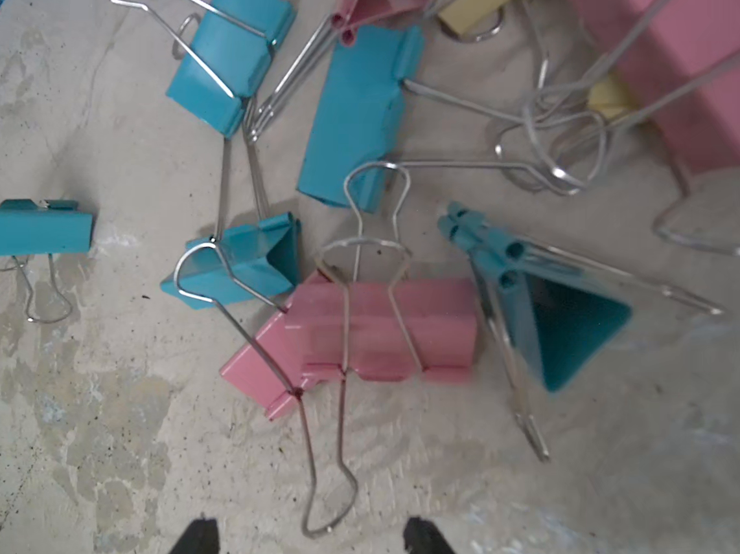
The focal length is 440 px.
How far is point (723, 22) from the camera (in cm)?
8.4
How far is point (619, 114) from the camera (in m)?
0.11
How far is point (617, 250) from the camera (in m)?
0.11
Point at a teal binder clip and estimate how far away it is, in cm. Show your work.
Pixel: (358, 117)
Endpoints: (320, 100), (399, 123)
Size in the image = √((399 − 320)² + (123 − 100)²) = 82 px
Actual size ≈ 2.6 cm
Depth = focal length × actual size / size in the image = 440 × 2.6 / 82 = 14.0 cm
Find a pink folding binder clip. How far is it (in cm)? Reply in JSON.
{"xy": [734, 6], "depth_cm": 8.4}
